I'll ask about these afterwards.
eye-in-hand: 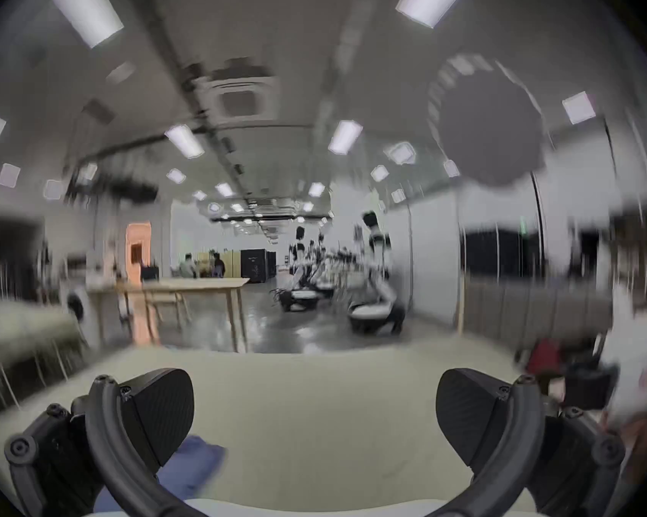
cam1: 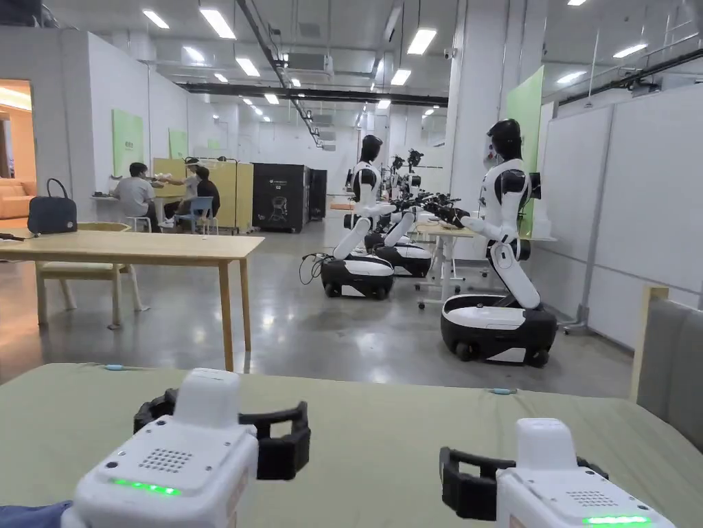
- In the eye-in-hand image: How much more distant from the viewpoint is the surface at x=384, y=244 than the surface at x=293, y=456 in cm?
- 231.6 centimeters
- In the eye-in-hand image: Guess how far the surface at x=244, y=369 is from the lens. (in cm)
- 83.2 centimeters
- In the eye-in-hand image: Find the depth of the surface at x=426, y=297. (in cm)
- 307.6 centimeters
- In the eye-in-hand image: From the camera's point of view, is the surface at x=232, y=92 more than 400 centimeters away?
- nope
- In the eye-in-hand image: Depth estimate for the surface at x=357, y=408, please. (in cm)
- 61.7 centimeters
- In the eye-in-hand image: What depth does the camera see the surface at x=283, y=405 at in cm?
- 61.1 centimeters
